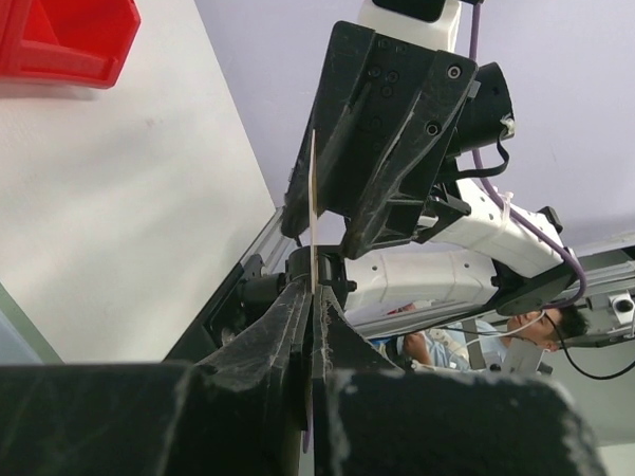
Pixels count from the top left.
The surface at (11,288) and the surface at (123,198): distance?
=> 5.6 inches
The surface at (80,5) and the surface at (472,280): distance?
=> 19.0 inches
The surface at (272,58) and the surface at (576,69): distance?
=> 19.4 inches
Please identify which of the surface at (472,280) and the surface at (123,198) is nearest the camera.
=> the surface at (123,198)
depth of the surface at (272,58)
=> 28.1 inches
What distance separates the surface at (80,5) from the camera?
=> 13.7 inches
What is the distance between the camera and the surface at (576,69)?
=> 25.1 inches
